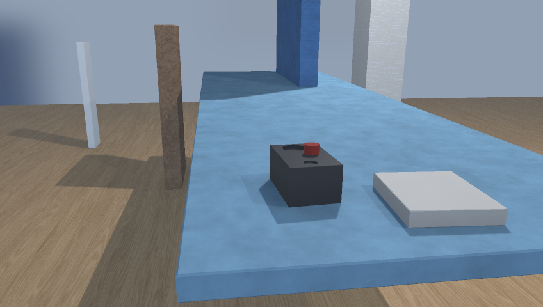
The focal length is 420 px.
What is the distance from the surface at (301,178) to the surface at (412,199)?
Approx. 13.3 cm.

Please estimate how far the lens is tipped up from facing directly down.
Approx. 74 deg.

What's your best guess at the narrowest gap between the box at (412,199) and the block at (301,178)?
Approx. 5.9 cm.

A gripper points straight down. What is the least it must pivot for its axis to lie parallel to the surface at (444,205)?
Approx. 90 deg.

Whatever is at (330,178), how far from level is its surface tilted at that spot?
Approx. 90 deg.

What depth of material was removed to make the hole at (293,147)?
Approx. 0.6 cm.

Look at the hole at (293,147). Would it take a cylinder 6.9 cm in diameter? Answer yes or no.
No.

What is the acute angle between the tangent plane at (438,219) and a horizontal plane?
Approx. 90 deg.

